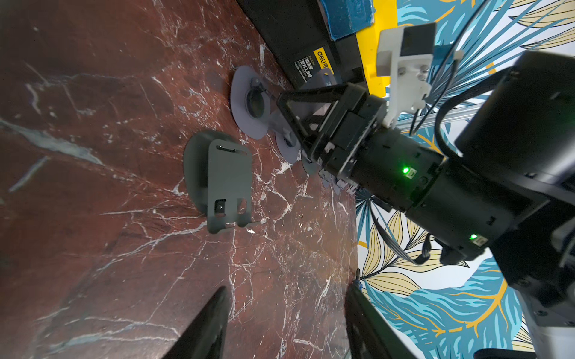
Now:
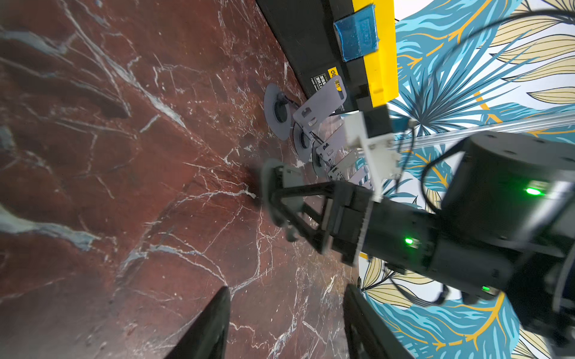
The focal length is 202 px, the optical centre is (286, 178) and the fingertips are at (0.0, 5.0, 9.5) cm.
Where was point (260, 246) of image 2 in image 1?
[235, 280]
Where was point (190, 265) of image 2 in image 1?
[127, 344]
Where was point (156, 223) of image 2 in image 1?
[59, 312]
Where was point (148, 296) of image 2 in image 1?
out of view
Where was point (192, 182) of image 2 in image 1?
[122, 236]
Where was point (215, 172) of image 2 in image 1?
[160, 211]
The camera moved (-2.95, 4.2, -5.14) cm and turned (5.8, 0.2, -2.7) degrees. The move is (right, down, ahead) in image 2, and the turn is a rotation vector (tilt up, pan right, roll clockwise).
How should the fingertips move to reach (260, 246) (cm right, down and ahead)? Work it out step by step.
In image 1: (235, 280)
Lens distortion: small
Without the rotation = (235, 280) rotated by (-5.8, -0.2, 2.7) degrees = (226, 304)
Disparity in y = 304 − 246 = 58 px
Pixels from centre = 304 − 178 = 126 px
Depth = (focal length × move down − pixels from centre × move ahead) / disparity = (202 × 4.2 − 126 × (-5.14)) / 58 = (848.4 − (-647.64)) / 58 = 1496.04 / 58 = 25.8 cm
Right of the camera ≈ -3.3 cm
Down from the camera ≈ 8.2 cm
From the fingertips = (right, down, depth) − fingertips = (-3.3, 8.2, 25.8) − (0.0, 5.0, 9.5) = (-3.3, 3.2, 16.3) cm
Between the fingers? no
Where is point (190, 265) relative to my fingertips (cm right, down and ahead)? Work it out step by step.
In image 1: (127, 344)
Lens distortion: small
Without the rotation = (127, 344) rotated by (-5.8, -0.2, 2.7) degrees = (102, 373)
Disparity in y = 373 − 265 = 108 px
Pixels from centre = 373 − 178 = 195 px
Depth = (focal length × move down − pixels from centre × move ahead) / disparity = (202 × 4.2 − 195 × (-5.14)) / 108 = (848.4 − (-1002.3)) / 108 = 1850.7 / 108 = 17.1 cm
Right of the camera ≈ -8.2 cm
Down from the camera ≈ 6.9 cm
From the fingertips = (right, down, depth) − fingertips = (-8.2, 6.9, 17.1) − (0.0, 5.0, 9.5) = (-8.2, 1.9, 7.6) cm
Between the fingers? no
